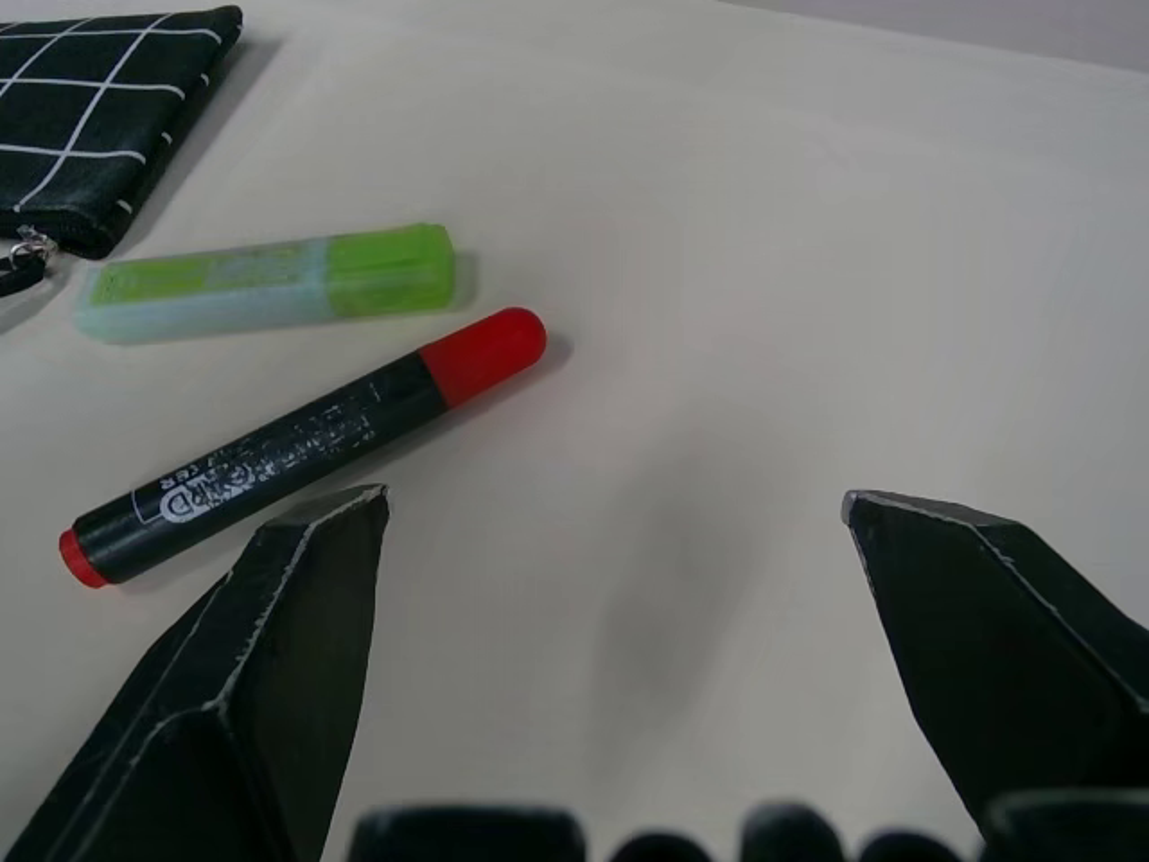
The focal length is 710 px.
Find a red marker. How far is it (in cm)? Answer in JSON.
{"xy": [114, 543], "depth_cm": 16.8}
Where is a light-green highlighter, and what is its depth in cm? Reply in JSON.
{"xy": [397, 270], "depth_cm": 20.6}
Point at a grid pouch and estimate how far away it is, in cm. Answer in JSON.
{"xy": [101, 94], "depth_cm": 26.3}
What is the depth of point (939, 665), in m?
0.079
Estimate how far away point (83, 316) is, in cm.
21.2
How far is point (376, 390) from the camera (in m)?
0.185
